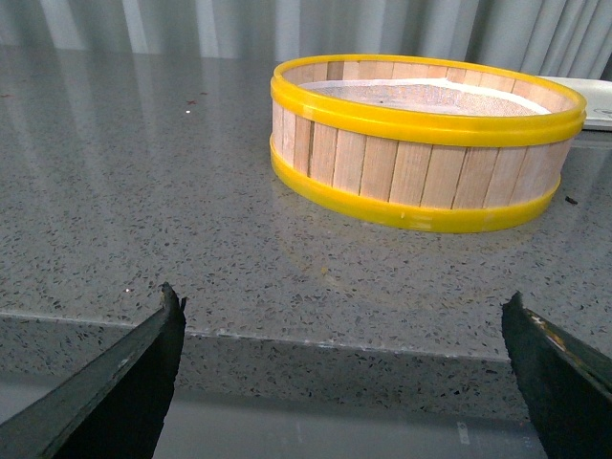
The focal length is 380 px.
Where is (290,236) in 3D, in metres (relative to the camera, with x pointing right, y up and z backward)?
(-0.009, -0.001, -0.212)

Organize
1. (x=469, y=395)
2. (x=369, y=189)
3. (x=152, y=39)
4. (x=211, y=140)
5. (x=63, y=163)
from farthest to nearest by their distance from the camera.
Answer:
(x=152, y=39), (x=211, y=140), (x=63, y=163), (x=369, y=189), (x=469, y=395)

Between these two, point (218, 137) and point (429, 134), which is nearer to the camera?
point (429, 134)

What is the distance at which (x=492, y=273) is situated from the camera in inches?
7.56

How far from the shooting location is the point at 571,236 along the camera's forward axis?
226 mm

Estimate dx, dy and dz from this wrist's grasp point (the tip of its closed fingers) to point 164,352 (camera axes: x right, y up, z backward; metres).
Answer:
(-0.041, -0.005, 0.015)

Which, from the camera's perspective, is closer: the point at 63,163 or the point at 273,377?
the point at 273,377

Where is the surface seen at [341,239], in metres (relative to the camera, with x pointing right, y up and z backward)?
(0.020, -0.003, -0.211)

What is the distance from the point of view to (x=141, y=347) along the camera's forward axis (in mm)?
78

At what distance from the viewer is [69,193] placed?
24.3cm

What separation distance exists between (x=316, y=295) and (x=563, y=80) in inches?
27.92

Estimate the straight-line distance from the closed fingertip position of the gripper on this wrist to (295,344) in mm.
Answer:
54

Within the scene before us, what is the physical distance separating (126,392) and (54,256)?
14.8 cm

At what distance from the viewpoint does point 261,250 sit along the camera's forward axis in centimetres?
20.0

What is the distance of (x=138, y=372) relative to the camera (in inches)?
2.99

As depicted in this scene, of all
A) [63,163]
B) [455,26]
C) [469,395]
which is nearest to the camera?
[469,395]

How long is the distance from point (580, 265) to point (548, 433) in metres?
0.152

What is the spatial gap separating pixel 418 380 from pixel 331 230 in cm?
9.4

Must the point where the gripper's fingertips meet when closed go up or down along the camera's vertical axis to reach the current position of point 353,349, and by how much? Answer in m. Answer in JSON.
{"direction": "down", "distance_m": 0.023}

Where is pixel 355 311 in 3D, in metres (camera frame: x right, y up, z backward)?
(0.021, -0.033, -0.165)

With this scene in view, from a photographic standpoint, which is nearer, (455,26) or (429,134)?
(429,134)

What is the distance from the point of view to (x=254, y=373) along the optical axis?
16.0cm

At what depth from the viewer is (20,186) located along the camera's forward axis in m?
0.248

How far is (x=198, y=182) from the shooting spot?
0.265 m

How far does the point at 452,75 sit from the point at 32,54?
2.363 ft

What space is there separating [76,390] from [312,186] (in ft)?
0.619

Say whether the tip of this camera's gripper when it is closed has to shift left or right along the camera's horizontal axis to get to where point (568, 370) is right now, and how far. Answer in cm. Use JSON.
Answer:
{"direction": "right", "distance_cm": 4.5}
